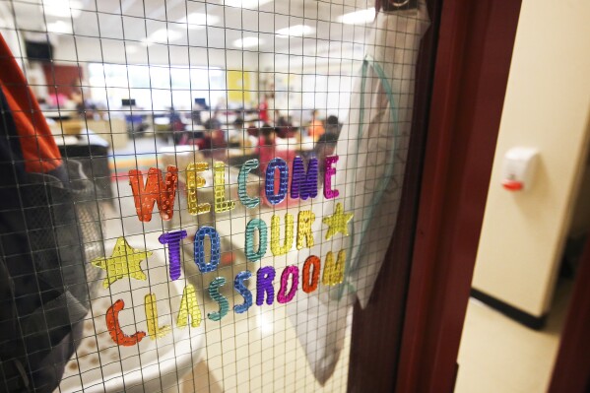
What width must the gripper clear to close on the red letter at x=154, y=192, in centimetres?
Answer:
4.4
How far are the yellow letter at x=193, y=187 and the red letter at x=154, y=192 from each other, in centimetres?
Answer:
3.4
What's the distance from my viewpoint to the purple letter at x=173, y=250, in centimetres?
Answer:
38.4
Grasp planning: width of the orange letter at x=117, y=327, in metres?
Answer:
0.030
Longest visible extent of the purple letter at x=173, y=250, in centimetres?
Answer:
4.1
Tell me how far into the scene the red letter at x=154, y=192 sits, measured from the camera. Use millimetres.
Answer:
362
